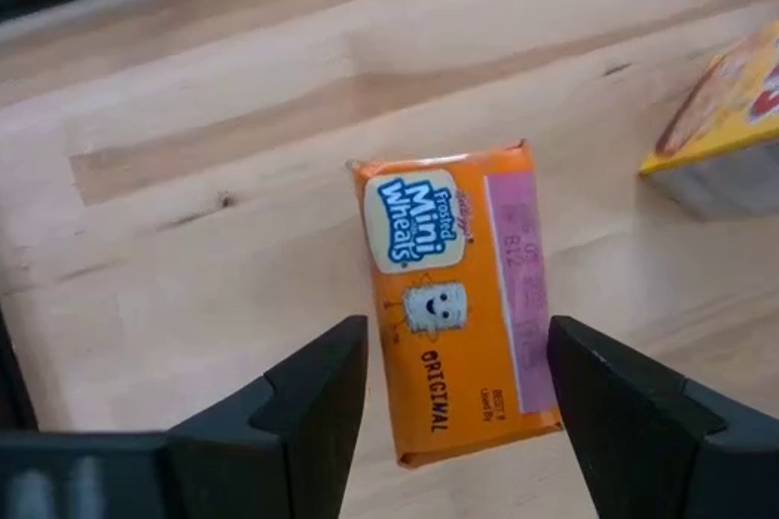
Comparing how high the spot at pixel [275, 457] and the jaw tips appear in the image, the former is lower.
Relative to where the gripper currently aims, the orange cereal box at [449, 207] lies 0.4cm left and 2.9cm up.
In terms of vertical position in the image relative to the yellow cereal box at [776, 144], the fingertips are further down.
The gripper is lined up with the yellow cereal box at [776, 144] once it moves 10.4cm right and 3.6cm up.
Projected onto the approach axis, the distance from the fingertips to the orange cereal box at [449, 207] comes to 0.8cm.
